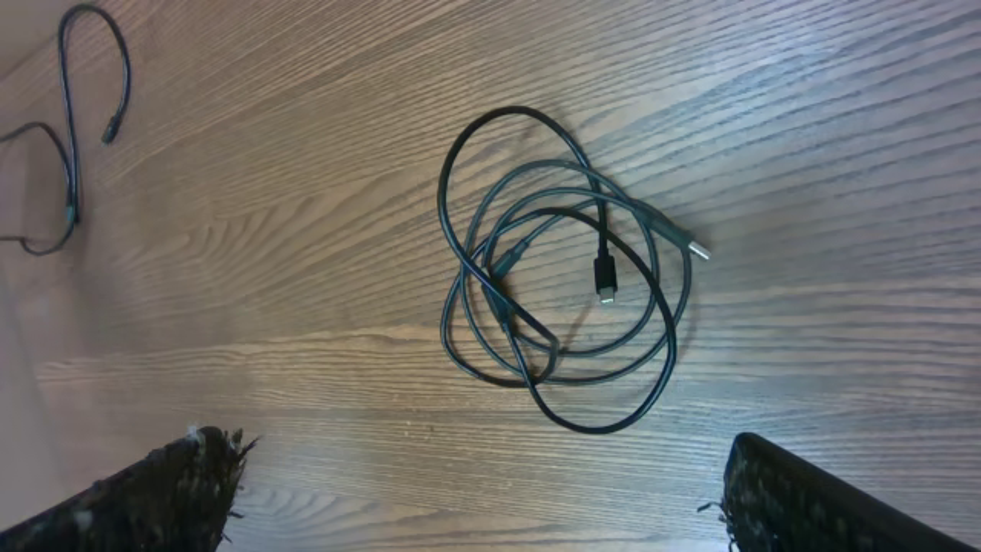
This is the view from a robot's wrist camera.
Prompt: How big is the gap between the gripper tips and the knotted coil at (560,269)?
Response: 24.7 cm

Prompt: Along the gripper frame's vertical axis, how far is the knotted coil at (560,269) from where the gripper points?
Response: 6.5 cm down

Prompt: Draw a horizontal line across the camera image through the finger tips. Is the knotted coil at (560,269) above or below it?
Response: above

